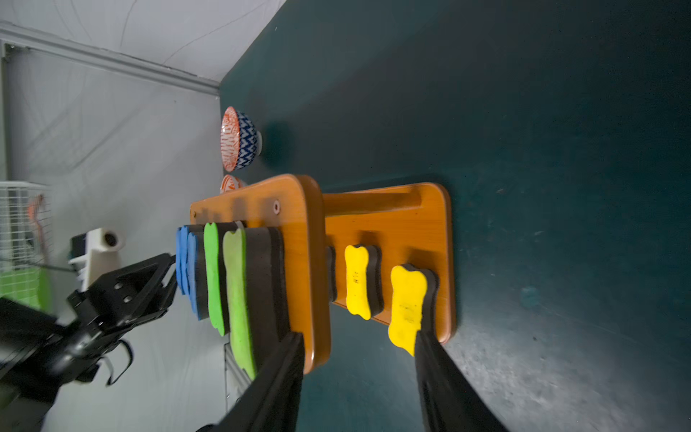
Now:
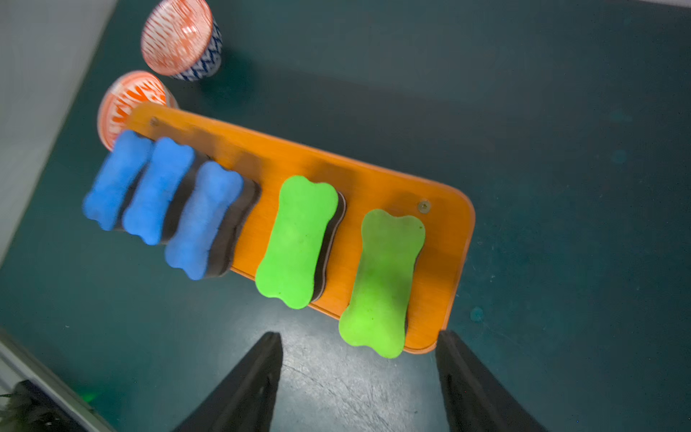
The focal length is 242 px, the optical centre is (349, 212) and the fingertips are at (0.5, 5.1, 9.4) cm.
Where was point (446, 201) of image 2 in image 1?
[286, 192]
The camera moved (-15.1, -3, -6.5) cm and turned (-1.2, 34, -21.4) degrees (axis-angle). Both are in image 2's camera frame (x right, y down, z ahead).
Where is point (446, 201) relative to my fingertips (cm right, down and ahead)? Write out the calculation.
In image 1: (286, 192)
Lens distortion: small
With the camera's turn undone = (286, 192) rotated by (1.2, -34, 21.4) degrees = (101, 111)
Parallax in x = 101 - 446 = -345 px
Pixels from centre = 101 - 349 = -248 px
Depth = (focal length * move right - pixels from centre * move ahead) / parallax = (242 * (-15.1) - (-248) * (-6.5)) / (-345) = (-3654.2 - 1612) / (-345) = -5266.2 / (-345) = 15.3 cm
Right of the camera = (x - centre x) * depth / focal length = (446 - 349) * 15.3 / 242 = 6.1 cm
Down from the camera = (y - centre y) * depth / focal length = (201 - 212) * 15.3 / 242 = -0.7 cm
Offset = (right, down, depth) - fingertips = (6.1, -0.7, 15.3) - (0.5, 5.1, 9.4) = (5.6, -5.8, 5.9) cm
Would the fingertips close on that exact spot? no
